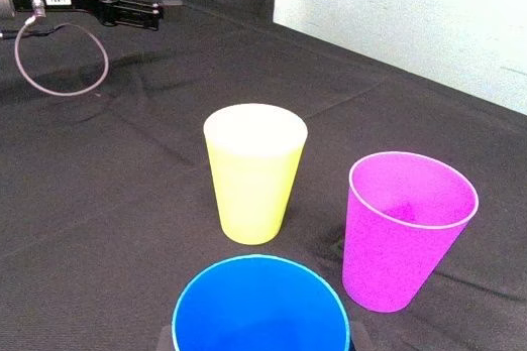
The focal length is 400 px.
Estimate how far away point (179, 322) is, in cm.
16.0
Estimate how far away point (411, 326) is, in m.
0.238
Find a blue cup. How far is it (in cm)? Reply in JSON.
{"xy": [258, 335], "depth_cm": 18.8}
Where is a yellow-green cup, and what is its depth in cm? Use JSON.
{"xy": [253, 172], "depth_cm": 23.2}
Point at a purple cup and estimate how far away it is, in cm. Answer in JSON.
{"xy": [405, 227], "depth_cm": 18.5}
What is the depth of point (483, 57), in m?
0.695
